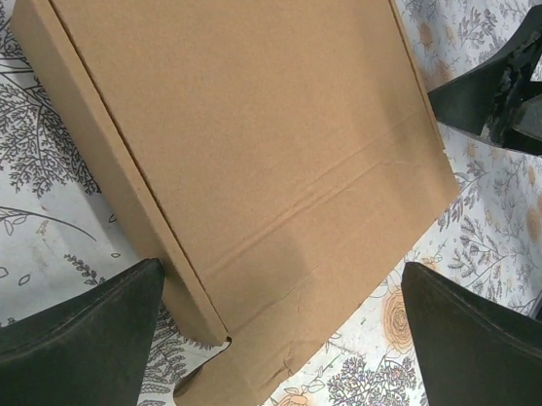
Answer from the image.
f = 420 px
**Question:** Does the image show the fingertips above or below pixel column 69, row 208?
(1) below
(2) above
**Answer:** 1

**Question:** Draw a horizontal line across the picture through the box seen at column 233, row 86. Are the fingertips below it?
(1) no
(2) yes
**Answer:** 2

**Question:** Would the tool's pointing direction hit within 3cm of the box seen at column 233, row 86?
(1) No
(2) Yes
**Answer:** 1

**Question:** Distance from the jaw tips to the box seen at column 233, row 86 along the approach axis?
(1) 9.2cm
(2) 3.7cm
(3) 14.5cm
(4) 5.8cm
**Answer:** 4

